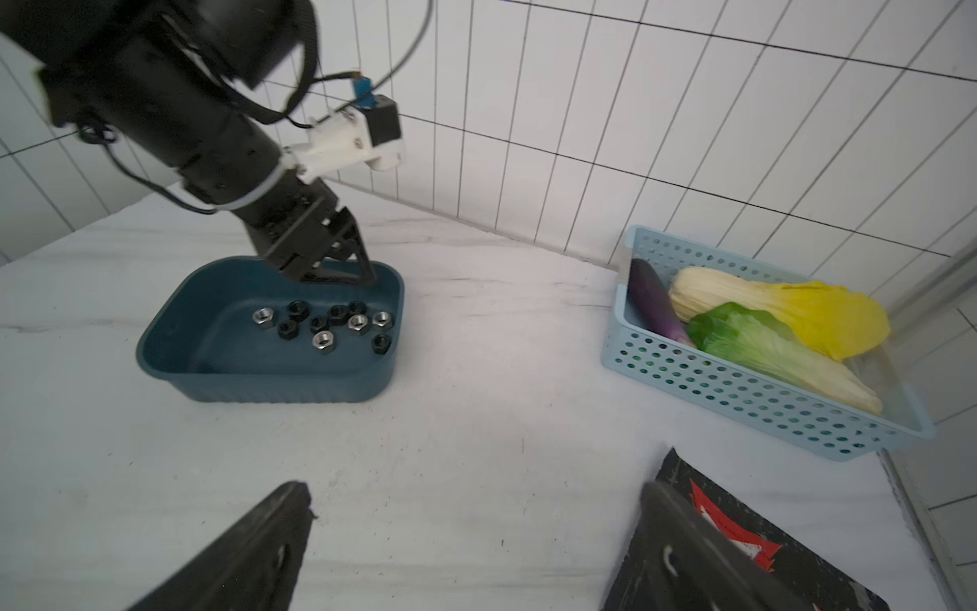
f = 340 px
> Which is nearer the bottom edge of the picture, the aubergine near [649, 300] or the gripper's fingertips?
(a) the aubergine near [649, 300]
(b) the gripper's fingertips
(b) the gripper's fingertips
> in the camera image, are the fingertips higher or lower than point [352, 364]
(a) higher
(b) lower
(b) lower
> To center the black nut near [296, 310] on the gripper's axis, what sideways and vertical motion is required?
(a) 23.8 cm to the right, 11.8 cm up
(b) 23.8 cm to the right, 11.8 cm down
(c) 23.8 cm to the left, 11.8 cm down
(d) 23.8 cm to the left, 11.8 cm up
(c) 23.8 cm to the left, 11.8 cm down
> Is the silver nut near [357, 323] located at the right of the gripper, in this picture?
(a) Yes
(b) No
(b) No
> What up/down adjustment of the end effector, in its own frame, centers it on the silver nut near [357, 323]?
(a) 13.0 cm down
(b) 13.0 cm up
(a) 13.0 cm down
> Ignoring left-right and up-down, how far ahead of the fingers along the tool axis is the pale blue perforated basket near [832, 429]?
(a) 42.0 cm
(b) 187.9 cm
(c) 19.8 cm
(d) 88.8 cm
(c) 19.8 cm
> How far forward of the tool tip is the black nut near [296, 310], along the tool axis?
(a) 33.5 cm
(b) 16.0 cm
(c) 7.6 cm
(a) 33.5 cm
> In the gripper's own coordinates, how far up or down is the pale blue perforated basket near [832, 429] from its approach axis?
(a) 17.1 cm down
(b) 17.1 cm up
(a) 17.1 cm down
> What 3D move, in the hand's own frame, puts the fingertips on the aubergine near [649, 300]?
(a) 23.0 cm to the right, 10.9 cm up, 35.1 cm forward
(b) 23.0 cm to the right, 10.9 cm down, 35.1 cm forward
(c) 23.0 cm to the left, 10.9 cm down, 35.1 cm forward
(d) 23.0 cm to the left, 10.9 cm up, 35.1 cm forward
(b) 23.0 cm to the right, 10.9 cm down, 35.1 cm forward
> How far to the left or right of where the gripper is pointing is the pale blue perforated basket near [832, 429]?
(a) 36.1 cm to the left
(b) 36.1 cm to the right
(b) 36.1 cm to the right
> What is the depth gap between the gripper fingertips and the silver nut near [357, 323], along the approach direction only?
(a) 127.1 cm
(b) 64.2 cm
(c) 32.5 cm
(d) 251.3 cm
(c) 32.5 cm
